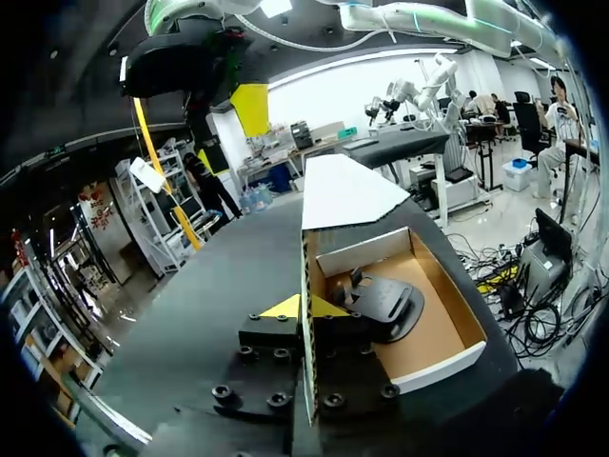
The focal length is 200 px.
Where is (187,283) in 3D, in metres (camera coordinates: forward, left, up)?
(0.437, 0.304, -0.153)

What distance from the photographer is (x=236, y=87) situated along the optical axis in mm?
107

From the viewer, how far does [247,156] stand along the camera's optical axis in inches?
193.14

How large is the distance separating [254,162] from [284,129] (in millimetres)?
1085

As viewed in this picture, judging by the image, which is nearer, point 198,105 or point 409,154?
point 198,105

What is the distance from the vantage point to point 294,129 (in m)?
4.167

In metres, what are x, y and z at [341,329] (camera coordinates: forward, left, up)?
(0.076, -0.015, -0.045)

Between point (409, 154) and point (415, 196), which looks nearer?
point (409, 154)

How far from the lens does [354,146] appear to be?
1.552 metres

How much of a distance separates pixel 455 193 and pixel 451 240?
427mm

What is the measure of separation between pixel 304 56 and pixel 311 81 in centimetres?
67.4

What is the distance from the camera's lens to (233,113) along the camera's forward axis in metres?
4.493

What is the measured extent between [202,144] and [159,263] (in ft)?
11.507

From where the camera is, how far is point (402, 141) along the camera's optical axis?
47.06 inches

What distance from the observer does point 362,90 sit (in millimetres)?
3769

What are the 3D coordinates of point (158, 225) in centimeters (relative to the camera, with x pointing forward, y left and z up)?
(248.2, 226.4, -2.0)

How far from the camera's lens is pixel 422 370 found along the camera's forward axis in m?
0.103

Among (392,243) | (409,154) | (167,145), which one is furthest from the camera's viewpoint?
(167,145)

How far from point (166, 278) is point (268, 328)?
3.444 metres

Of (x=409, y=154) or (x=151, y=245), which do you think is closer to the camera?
(x=409, y=154)

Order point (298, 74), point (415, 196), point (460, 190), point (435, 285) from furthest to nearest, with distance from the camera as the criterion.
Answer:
1. point (298, 74)
2. point (415, 196)
3. point (460, 190)
4. point (435, 285)

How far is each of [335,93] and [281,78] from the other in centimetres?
131.5

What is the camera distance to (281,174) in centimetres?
450.8
